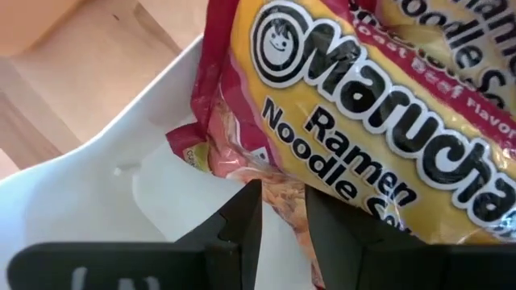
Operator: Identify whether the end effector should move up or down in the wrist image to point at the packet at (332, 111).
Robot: I'd say up.
